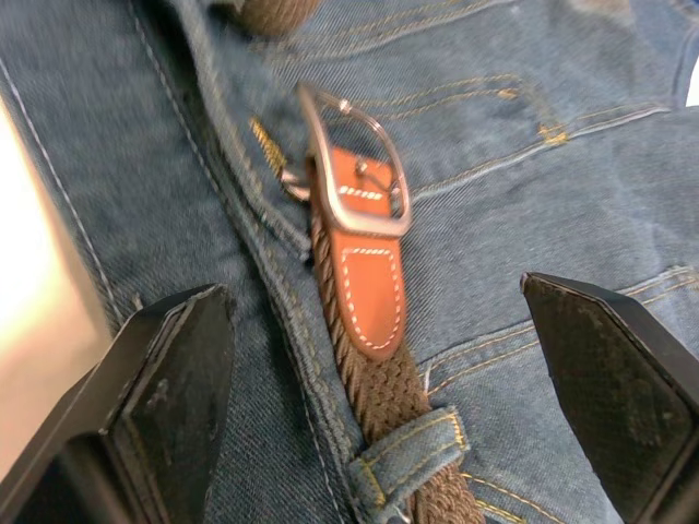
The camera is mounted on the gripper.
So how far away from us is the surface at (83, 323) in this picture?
The surface at (83, 323) is at a depth of 10.5 cm.
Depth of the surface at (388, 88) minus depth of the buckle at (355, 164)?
The extra depth of the surface at (388, 88) over the buckle at (355, 164) is 3.9 cm.
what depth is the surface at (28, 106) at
Along the camera's viewing axis, the surface at (28, 106) is 10.6 cm out.
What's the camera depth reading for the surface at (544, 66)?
The distance from the camera to the surface at (544, 66) is 20.7 cm.
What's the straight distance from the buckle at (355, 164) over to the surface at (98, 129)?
distance from the buckle at (355, 164) to the surface at (98, 129) is roughly 6.9 cm
